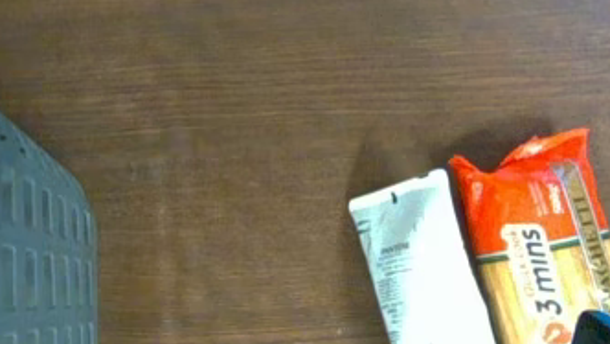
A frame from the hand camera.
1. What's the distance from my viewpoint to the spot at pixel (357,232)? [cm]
41.4 centimetres
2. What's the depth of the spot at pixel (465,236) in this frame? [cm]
39.4 centimetres
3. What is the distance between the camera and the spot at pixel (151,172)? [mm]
432 millimetres
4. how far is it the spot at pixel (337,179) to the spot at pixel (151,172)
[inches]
5.3 inches
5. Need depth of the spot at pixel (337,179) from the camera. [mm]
423 millimetres
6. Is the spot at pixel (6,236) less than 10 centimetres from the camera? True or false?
false
